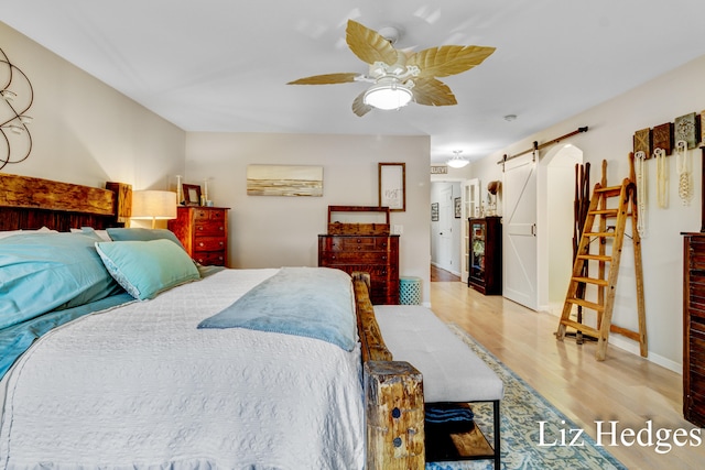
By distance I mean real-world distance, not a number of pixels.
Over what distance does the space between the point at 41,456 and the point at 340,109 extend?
131 inches

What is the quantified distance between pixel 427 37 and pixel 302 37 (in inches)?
33.0

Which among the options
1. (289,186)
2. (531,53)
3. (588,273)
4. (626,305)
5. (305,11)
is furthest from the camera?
(289,186)

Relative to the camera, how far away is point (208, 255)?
12.5 ft

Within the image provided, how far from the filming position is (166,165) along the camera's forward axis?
3922mm

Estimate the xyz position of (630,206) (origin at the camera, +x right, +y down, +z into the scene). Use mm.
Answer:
(2550, -263, 2977)

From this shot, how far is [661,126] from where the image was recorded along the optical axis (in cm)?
266

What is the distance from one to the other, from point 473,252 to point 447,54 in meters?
4.79

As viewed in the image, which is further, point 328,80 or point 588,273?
point 588,273

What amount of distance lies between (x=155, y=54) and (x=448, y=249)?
7241 mm

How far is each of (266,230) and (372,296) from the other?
1719 mm

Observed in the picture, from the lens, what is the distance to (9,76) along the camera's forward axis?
6.86ft

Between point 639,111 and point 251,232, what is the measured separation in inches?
172

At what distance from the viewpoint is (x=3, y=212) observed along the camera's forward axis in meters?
1.96

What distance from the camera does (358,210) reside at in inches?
176

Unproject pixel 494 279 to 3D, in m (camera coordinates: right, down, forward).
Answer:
(2.37, 0.74, 5.43)

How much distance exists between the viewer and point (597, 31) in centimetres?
209

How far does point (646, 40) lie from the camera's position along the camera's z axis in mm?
2180

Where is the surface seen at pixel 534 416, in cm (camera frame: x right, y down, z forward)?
(108, 107, 192)

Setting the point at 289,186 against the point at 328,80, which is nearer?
the point at 328,80

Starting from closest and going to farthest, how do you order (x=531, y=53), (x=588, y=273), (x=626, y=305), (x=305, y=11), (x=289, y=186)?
(x=305, y=11) < (x=531, y=53) < (x=626, y=305) < (x=588, y=273) < (x=289, y=186)

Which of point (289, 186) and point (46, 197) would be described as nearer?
point (46, 197)

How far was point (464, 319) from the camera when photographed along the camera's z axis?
3.93 metres
